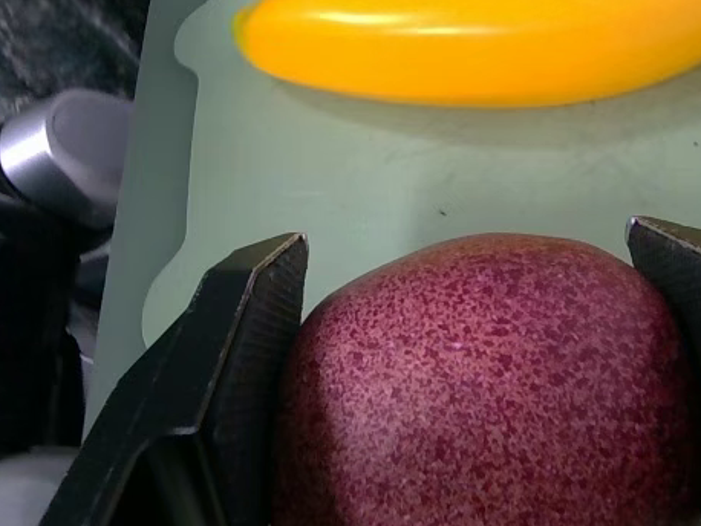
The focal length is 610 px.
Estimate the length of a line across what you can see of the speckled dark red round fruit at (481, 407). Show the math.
Physical size ≈ 5.0 cm
Edge pixels: (280, 407), (697, 407)
Size in the image = 697 − 280 = 417 px
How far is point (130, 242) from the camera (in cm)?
16.3
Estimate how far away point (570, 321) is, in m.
0.071
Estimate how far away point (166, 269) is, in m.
0.153
